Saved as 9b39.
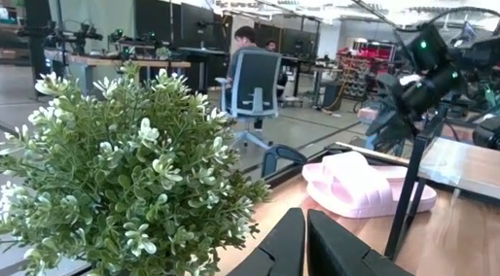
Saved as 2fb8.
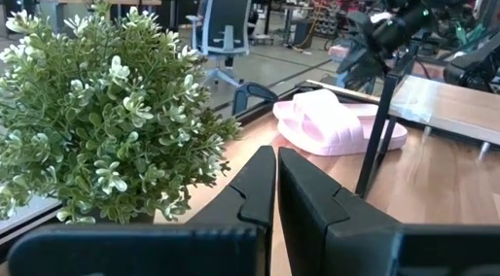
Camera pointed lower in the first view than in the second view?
No
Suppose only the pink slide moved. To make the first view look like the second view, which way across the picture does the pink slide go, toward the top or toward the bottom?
Toward the top
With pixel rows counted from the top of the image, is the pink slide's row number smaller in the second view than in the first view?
Yes
